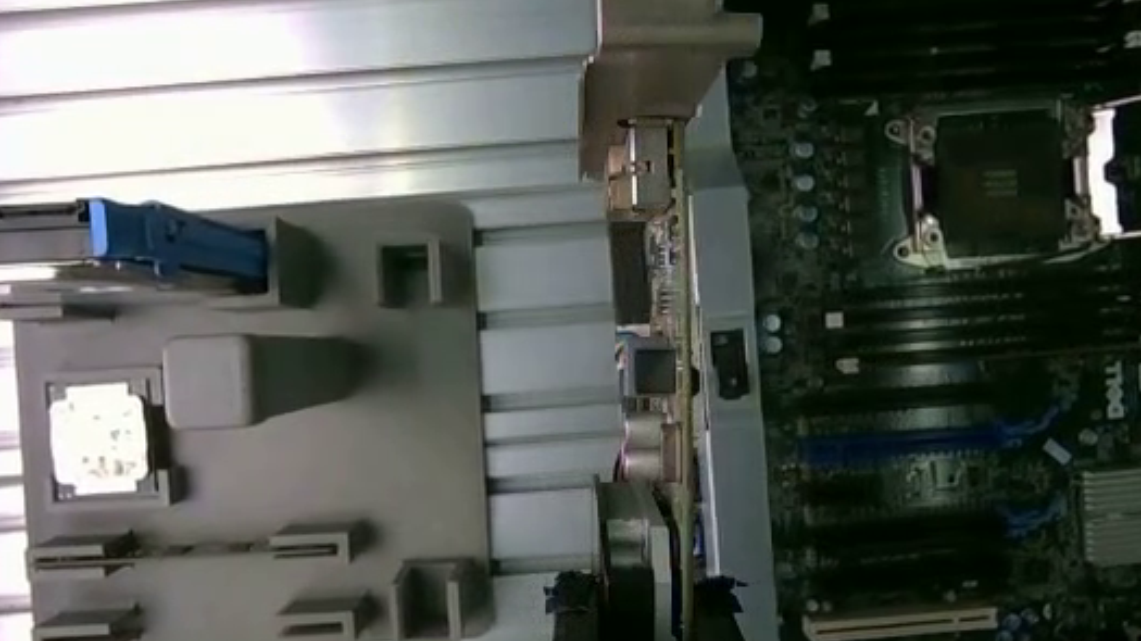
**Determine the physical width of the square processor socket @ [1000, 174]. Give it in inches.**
I'd put it at 2.6 inches.

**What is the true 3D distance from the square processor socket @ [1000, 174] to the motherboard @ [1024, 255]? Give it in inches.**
It's about 1.5 inches.

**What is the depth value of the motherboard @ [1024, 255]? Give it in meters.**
That's 0.392 meters.

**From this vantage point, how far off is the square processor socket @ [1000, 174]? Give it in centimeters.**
Its depth is about 39.1 centimeters.

